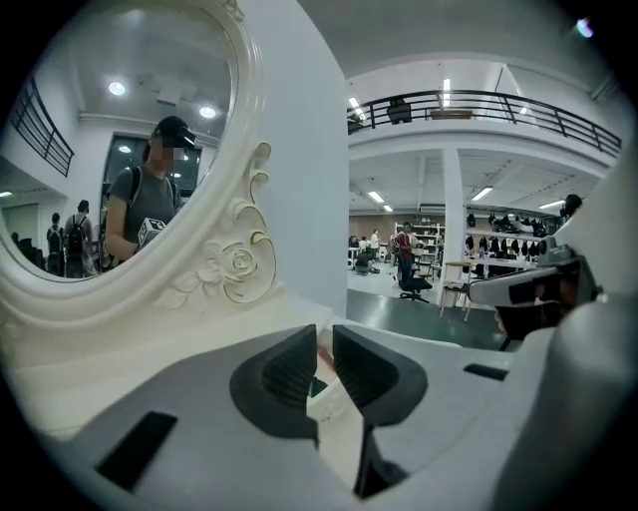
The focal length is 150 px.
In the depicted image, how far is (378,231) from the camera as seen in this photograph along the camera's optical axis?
432.1 cm

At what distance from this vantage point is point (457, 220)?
1613 mm

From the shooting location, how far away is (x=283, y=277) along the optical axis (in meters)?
0.367

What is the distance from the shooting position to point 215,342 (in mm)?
168

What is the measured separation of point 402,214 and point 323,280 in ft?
14.429

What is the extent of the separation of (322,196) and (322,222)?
0.296ft

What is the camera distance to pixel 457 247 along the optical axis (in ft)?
5.398

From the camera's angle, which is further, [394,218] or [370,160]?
[394,218]

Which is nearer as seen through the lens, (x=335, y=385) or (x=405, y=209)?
(x=335, y=385)

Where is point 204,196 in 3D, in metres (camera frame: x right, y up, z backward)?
(-0.164, 0.080, -0.176)

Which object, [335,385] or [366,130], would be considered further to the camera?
[366,130]

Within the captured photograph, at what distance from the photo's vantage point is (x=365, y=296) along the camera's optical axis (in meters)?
2.409

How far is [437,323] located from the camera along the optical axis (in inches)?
56.81

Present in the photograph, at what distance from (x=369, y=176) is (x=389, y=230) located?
69.30 inches

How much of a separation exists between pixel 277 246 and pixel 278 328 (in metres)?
0.188

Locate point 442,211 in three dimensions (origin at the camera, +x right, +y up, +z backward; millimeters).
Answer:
(3487, 1193, -3565)

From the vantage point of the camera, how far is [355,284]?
323.4 centimetres

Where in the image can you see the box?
[327,397]
